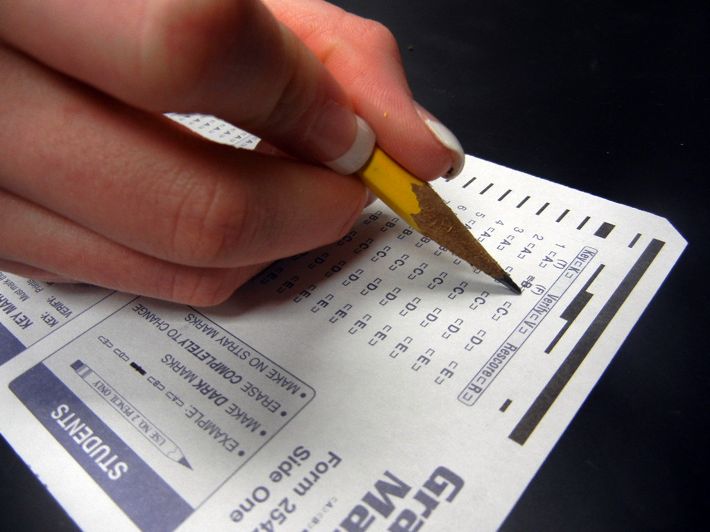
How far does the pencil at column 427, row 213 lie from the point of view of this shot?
0.097 meters
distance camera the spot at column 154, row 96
0.069 meters
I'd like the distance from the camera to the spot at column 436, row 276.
0.105 meters
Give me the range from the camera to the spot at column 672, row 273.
0.103 meters
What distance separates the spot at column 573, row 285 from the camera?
0.102 meters
